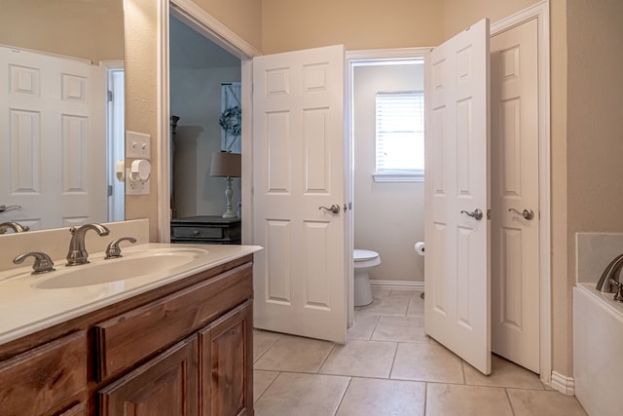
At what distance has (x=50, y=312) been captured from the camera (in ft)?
2.78

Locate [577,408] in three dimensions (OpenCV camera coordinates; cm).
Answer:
(126, 95, 204)

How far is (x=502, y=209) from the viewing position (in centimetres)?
258

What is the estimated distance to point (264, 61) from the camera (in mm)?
3127

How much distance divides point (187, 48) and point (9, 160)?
2847mm

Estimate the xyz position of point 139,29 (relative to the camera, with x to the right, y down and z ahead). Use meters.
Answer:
(-0.77, -0.79, 1.91)

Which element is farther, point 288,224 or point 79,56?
point 288,224

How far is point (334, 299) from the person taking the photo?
9.66ft

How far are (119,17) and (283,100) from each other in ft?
4.60

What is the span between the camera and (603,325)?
1.82 metres

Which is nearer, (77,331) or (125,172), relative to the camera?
(77,331)

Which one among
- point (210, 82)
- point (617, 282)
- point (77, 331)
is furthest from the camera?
point (210, 82)

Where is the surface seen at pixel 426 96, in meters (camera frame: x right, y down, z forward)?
(0.80, -0.77, 2.99)

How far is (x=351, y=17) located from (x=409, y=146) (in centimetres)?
163

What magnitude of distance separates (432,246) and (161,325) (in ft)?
7.16

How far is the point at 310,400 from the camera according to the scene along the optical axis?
2.13 m

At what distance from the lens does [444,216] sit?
2803 mm

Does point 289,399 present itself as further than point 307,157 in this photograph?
No

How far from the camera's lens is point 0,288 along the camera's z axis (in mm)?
1048

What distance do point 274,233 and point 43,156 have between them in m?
1.83

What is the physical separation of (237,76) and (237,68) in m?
0.08

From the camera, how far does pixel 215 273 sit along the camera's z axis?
149 cm

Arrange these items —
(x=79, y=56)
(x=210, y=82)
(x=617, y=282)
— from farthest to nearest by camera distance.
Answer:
(x=210, y=82) → (x=617, y=282) → (x=79, y=56)
